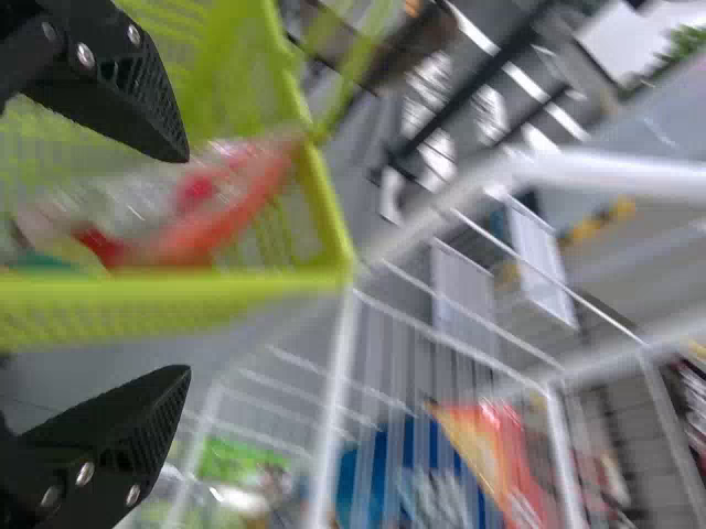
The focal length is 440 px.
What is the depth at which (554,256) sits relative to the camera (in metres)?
1.836

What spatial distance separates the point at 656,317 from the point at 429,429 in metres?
1.410

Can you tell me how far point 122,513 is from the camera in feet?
0.357

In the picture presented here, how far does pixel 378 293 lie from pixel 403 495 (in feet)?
4.697

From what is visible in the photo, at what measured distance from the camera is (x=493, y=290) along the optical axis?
212.1 cm

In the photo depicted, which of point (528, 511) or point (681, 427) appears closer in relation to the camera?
point (528, 511)

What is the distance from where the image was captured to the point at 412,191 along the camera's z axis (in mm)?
2272

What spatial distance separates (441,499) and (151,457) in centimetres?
28.8

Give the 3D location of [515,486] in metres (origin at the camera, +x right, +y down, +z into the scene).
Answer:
(0.132, 0.189, 0.360)

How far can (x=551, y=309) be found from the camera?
5.039 feet

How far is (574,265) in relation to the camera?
72.11 inches

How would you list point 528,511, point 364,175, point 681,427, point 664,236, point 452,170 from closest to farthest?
point 528,511
point 681,427
point 664,236
point 364,175
point 452,170

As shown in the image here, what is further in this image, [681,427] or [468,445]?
[681,427]

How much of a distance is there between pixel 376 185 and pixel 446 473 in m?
1.860

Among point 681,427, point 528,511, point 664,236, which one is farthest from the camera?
point 664,236

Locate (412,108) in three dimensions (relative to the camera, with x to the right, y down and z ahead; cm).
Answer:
(34.9, -99.1, 279.6)

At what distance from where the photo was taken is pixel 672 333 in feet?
1.210

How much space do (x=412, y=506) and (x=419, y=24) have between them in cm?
118.4

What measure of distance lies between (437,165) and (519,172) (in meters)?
2.432

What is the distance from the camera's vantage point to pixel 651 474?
85.4 cm

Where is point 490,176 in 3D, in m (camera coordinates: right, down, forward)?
(0.079, -0.051, 0.258)

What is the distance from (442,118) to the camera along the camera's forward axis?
2.004 meters

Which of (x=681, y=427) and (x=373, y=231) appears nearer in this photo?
(x=681, y=427)
